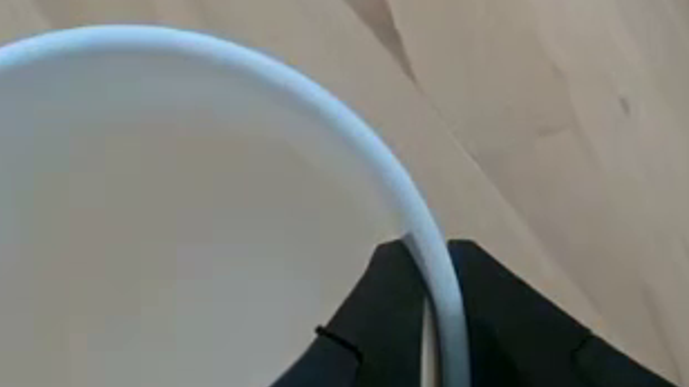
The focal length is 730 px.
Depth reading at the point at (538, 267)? about 199 mm
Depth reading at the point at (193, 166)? about 118 mm
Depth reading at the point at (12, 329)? about 122 mm
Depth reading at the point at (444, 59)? about 245 mm
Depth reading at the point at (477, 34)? about 247 mm
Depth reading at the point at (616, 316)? about 233 mm
